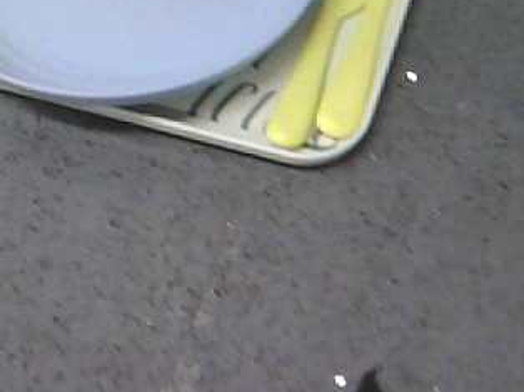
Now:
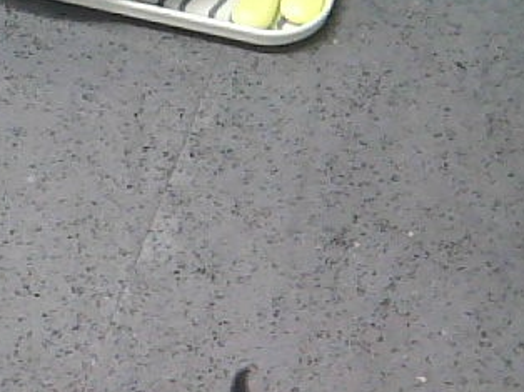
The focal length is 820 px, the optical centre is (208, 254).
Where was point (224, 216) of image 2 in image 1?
[246, 364]
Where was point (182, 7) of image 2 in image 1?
[215, 115]
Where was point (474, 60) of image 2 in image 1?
[520, 179]
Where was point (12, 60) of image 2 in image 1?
[41, 179]
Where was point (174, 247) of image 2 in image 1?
out of view
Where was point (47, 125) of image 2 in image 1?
[73, 256]
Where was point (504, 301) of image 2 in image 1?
out of view
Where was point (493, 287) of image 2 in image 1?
out of view
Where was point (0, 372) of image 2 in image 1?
out of view
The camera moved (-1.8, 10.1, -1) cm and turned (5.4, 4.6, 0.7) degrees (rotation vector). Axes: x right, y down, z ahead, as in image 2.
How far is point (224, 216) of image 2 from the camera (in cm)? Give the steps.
Match in image 1: (246, 364)
Lens distortion: small
With the camera's turn undone = (246, 364) rotated by (-5.4, -4.6, -0.7) degrees = (182, 444)
Shift in y = 444 - 216 = 228 px
Pixels from centre = 444 - 254 = 190 px
Depth = (focal length * move down - pixels from centre * move ahead) / shift = (820 * 10.1 - 190 * (-1)) / 228 = (8282 - (-190)) / 228 = 8472 / 228 = 37.2 cm
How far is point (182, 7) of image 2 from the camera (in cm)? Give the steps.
Match in image 1: (215, 115)
Lens distortion: small
With the camera's turn undone = (215, 115) rotated by (-5.4, -4.6, -0.7) degrees = (148, 194)
Shift in y = 194 - 7 = 187 px
Pixels from centre = 194 - 254 = -60 px
Depth = (focal length * move down - pixels from centre * move ahead) / shift = (820 * 10.1 - (-60) * (-1)) / 187 = (8282 - 60) / 187 = 8222 / 187 = 44.0 cm
